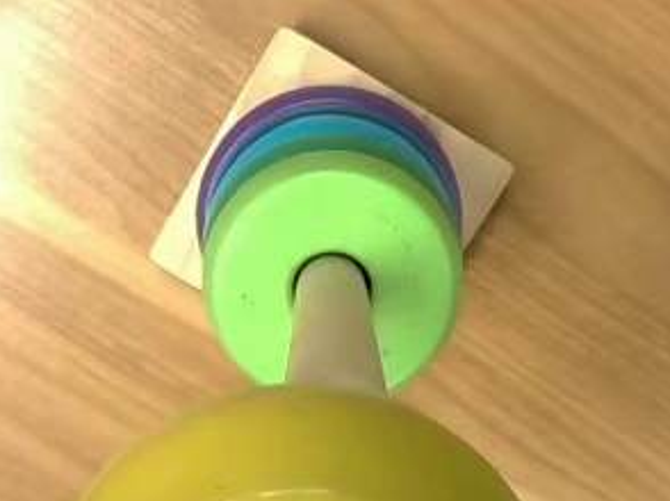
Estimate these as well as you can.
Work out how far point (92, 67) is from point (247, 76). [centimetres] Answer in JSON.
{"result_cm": 5.0}
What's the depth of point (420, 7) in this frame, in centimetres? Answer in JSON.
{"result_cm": 28.3}
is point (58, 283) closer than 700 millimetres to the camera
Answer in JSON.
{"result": true}
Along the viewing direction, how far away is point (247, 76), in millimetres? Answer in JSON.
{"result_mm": 285}
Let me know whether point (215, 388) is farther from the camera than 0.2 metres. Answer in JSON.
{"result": true}
